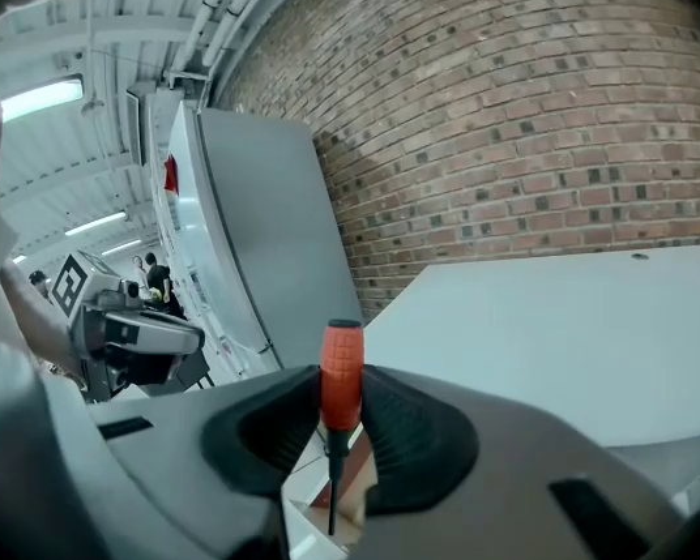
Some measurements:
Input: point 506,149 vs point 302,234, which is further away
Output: point 302,234
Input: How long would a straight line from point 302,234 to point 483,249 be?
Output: 26.8 in
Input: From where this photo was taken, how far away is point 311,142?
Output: 31.0 in
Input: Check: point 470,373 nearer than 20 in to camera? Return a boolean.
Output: true
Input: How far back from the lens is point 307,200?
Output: 30.3 in
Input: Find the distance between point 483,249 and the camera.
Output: 24.8 in
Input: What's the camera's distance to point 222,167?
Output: 19.5 in
